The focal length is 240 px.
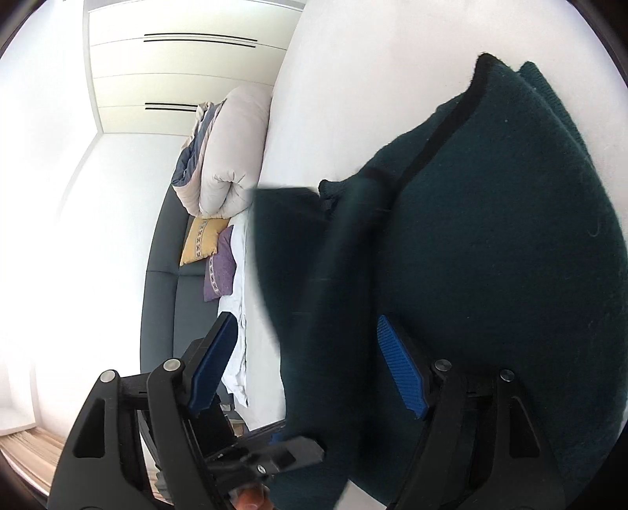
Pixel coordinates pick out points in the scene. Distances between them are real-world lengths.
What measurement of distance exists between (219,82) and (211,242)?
158.9 centimetres

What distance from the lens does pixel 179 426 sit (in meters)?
0.048

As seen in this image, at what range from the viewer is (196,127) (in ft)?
3.617

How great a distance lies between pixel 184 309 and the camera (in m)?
1.578

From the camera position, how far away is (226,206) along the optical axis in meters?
1.283

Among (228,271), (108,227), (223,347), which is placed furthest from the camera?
(108,227)

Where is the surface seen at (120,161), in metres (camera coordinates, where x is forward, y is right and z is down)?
(1.857, -2.005, -1.071)

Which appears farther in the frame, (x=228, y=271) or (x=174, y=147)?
(x=174, y=147)

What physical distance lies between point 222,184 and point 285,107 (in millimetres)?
520

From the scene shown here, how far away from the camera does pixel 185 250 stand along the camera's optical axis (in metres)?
1.546

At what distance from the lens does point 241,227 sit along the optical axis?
1299mm

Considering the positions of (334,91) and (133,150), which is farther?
(133,150)

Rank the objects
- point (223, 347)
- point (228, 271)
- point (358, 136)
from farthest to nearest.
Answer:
point (228, 271)
point (358, 136)
point (223, 347)

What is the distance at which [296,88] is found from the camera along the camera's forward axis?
1.803 ft

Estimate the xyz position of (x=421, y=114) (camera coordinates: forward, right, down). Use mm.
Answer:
(148, 86, -112)

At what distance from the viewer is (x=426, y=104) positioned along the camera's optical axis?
0.141m

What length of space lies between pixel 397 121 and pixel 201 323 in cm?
172.1

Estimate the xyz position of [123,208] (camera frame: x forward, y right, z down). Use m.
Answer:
(1.787, -1.752, -0.508)

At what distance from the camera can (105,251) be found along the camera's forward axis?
1643 mm

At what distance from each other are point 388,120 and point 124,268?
2.258 metres

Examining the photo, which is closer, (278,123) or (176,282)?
(278,123)

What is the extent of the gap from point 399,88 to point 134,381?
0.267 meters

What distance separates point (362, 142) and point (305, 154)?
211mm
